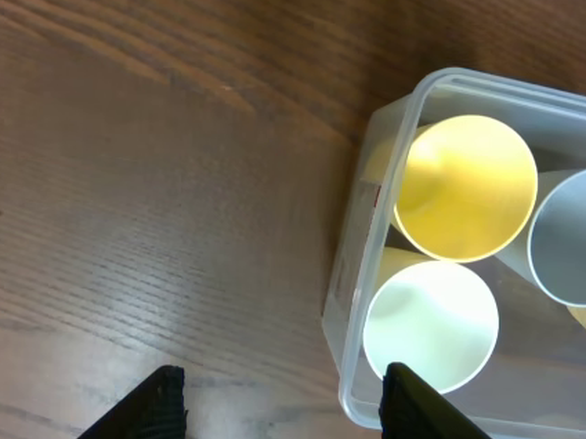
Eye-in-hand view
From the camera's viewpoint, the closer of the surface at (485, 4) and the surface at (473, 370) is the surface at (473, 370).
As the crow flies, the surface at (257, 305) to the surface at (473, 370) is 14.3 cm.
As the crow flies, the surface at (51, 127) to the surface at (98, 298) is 11.6 cm.
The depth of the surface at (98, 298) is 29.7 cm.
